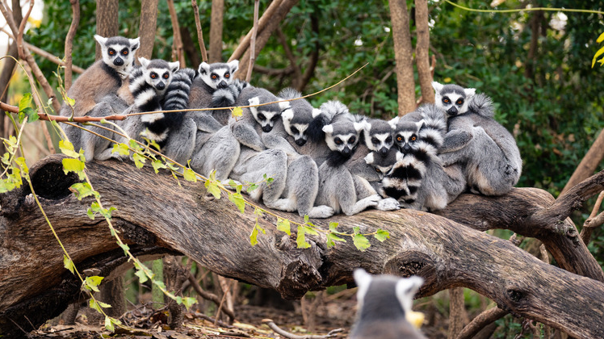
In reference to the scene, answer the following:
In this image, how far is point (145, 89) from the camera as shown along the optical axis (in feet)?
28.1

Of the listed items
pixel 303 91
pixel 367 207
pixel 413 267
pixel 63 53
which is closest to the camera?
pixel 413 267

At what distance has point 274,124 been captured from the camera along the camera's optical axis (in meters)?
10.0

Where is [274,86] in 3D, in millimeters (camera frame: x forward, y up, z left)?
(19752, 1529, 500)

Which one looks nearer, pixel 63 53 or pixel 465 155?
pixel 465 155

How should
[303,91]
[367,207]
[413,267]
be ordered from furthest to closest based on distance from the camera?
[303,91], [367,207], [413,267]

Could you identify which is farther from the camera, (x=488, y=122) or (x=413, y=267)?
(x=488, y=122)

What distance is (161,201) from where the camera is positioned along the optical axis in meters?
8.35

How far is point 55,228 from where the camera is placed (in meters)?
8.33

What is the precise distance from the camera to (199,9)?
49.7 feet

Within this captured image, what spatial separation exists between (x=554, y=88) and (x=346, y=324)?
5618 mm

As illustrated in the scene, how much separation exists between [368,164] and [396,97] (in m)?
6.25

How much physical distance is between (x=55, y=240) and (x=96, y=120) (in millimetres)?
2363

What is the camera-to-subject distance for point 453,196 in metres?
9.56

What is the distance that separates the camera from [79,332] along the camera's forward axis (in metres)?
9.93

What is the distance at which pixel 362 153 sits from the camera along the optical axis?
9.67 m

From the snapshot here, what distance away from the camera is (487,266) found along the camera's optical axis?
7.75m

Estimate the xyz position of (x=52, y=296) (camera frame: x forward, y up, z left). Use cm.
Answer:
(901, -107, 210)

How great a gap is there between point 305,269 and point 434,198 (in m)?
2.25

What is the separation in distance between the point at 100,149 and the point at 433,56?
5108mm

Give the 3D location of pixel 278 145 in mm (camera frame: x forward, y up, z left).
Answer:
(9555, 213, 213)

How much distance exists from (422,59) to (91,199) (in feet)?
14.6
